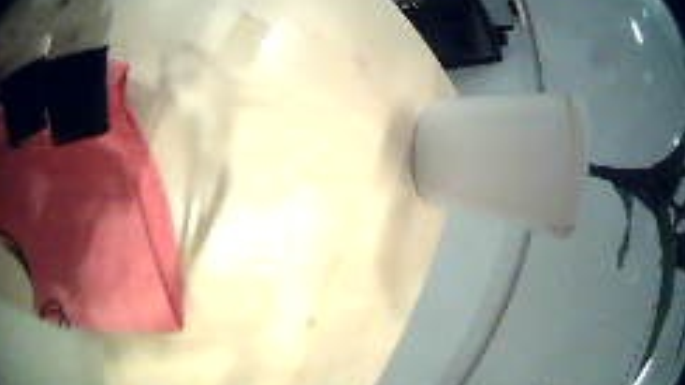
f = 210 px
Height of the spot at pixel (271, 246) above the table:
0.0 centimetres
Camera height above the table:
16.2 centimetres
